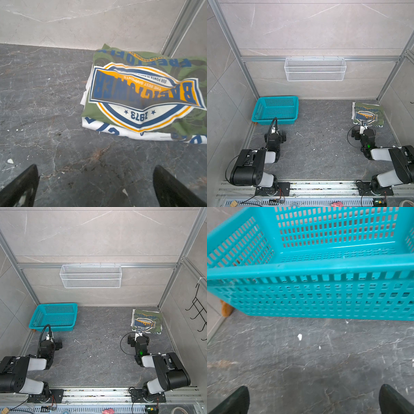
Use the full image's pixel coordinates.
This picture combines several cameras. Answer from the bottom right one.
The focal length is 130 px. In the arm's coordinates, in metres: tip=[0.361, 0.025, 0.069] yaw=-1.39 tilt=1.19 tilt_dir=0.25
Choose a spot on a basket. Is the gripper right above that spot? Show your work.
Basket: at (329, 266)
Going straight down, the gripper lands at: (322, 413)
Error right in the image ≈ 0.022 m
Error up in the image ≈ 0.064 m
Image right, in the arm's axes = (cos(yaw), sin(yaw)) = (cos(-1.39), sin(-1.39)) = (0.180, -0.984)
Image up, in the arm's axes = (-sin(yaw), cos(yaw)) = (0.984, 0.180)
Move = error right · image right + error up · image up = 0.022 · (0.180, -0.984) + 0.064 · (0.984, 0.180) = (0.067, -0.010) m
Target = tip + move = (0.361, 0.025) + (0.067, -0.010) = (0.428, 0.015) m
Length of the move = √(0.067² + (-0.010)²) = 0.068 m
Lined up (within 0.02 m)? 0.068 ≥ 0.02, so no
